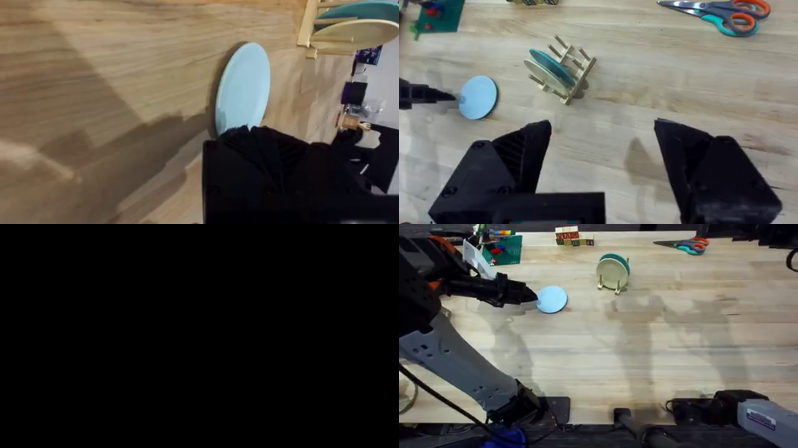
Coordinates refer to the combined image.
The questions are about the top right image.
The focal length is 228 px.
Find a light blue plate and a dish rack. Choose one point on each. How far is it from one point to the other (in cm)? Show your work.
Light blue plate: at (478, 96), depth: about 58.5 cm
Dish rack: at (580, 67), depth: about 50.9 cm
Offset across the image: about 27.6 cm
Depth offset = 58.5 - 50.9 = 7.6 cm
Straight-line distance = sqrt(offset across the image^2 + depth offset^2) = sqrt(27.6^2 + 7.6^2) = 28.6 cm
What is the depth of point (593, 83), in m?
0.52
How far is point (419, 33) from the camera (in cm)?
69.8
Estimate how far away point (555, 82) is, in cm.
43.8
